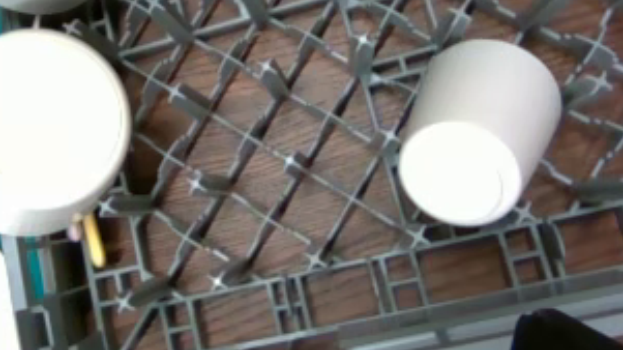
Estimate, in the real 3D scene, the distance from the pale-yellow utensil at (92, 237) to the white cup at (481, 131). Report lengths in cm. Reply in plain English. roughly 24.7 centimetres
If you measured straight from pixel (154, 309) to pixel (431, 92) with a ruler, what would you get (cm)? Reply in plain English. Estimated: 22.5 centimetres.
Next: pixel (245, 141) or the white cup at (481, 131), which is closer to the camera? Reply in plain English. The white cup at (481, 131) is closer.
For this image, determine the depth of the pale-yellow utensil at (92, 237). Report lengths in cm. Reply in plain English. That's 42.3 centimetres.
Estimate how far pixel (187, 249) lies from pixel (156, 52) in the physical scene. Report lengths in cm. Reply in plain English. Around 13.5 centimetres.
